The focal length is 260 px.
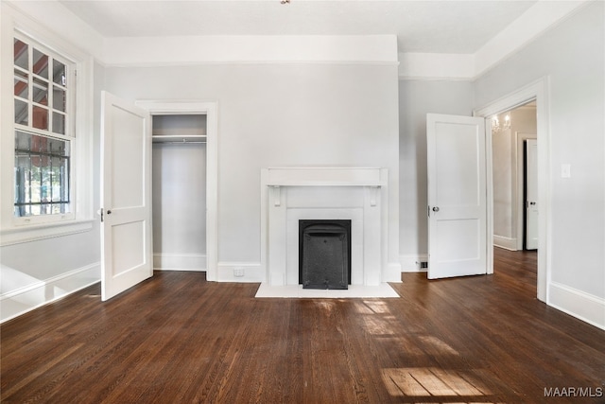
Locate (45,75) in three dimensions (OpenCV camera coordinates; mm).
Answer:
(-2623, -1295, 2703)

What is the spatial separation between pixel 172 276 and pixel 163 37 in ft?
9.93

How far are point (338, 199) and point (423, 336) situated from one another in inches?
63.7

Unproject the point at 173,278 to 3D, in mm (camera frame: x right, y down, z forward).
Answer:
(-1642, 974, 3365)

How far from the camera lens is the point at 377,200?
3.12 metres

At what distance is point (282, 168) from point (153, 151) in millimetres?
2005

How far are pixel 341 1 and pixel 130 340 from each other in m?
3.55

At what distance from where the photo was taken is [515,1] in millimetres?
2664

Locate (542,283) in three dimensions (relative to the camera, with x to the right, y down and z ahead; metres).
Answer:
(2.40, 0.81, 2.65)

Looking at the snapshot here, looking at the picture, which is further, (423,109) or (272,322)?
(423,109)

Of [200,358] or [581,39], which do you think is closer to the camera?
[200,358]

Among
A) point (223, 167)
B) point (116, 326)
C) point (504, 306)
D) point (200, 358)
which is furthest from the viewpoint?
point (223, 167)

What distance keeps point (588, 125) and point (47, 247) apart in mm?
5071

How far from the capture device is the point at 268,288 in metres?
3.02

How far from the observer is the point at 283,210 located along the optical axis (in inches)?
123

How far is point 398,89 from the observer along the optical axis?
3471 mm

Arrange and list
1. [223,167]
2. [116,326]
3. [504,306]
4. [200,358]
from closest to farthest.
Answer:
[200,358], [116,326], [504,306], [223,167]

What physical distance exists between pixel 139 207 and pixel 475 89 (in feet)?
15.4

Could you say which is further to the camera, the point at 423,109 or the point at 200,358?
the point at 423,109

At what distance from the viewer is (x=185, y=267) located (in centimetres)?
370

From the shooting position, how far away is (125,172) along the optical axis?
2957 millimetres

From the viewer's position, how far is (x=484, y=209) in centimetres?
352

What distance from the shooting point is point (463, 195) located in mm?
3459
